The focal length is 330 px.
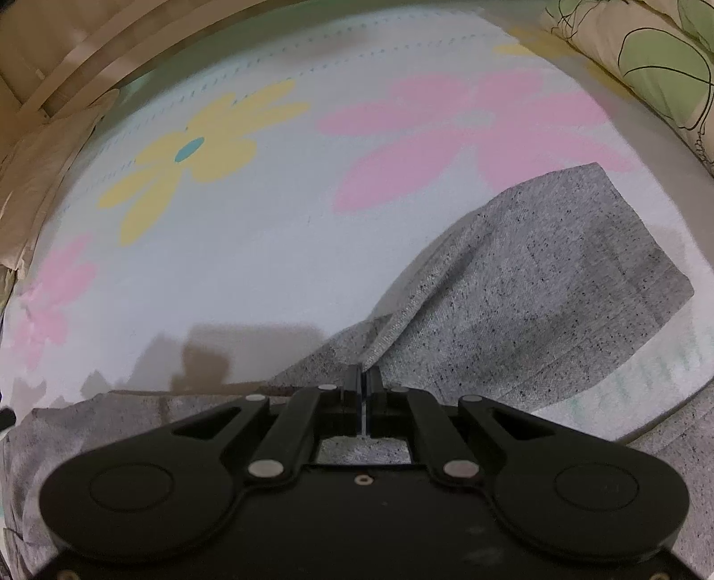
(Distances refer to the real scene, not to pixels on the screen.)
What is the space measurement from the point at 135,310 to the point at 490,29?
1.899ft

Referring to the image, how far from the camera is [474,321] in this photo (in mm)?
163

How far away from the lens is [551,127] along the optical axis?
0.769ft

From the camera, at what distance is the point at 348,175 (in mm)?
260

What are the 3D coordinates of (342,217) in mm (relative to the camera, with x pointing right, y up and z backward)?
(-13, 57, -242)

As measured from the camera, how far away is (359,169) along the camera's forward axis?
260mm

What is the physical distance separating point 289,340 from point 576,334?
6.73 inches

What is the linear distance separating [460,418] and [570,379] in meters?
0.097

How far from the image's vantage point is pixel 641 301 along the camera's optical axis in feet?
0.475

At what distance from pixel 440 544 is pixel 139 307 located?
12.27 inches

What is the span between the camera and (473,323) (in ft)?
0.533

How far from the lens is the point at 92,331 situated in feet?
0.876

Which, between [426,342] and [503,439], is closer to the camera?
[503,439]

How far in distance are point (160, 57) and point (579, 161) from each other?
3.313ft

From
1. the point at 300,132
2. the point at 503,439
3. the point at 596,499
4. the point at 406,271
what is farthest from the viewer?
the point at 300,132

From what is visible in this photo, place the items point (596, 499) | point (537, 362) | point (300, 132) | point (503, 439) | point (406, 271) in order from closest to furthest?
point (596, 499) < point (503, 439) < point (537, 362) < point (406, 271) < point (300, 132)

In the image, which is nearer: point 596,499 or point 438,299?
point 596,499

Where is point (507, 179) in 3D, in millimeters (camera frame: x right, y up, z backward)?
(112, 87, -222)

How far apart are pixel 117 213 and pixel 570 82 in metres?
0.586

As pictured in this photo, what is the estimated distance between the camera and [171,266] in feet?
0.882

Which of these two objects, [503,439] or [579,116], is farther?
[579,116]

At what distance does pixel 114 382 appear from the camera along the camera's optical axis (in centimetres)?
23.2

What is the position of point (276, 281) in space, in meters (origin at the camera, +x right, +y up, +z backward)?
(-0.059, 0.009, -0.232)
